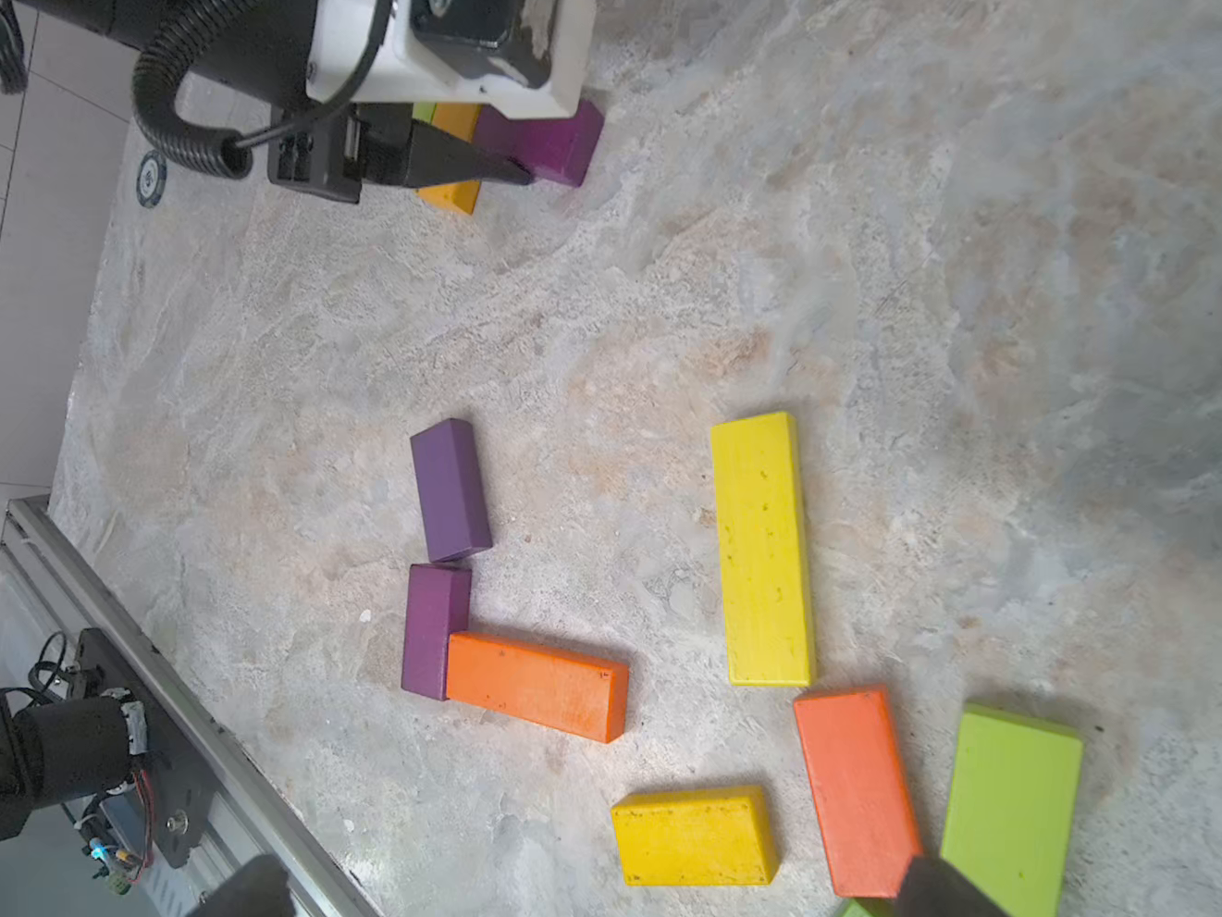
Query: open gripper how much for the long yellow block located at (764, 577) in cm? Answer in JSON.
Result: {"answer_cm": 3.0}
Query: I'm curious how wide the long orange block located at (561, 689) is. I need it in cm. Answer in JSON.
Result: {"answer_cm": 3.1}
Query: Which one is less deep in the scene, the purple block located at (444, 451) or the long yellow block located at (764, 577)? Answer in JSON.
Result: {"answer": "long yellow block"}
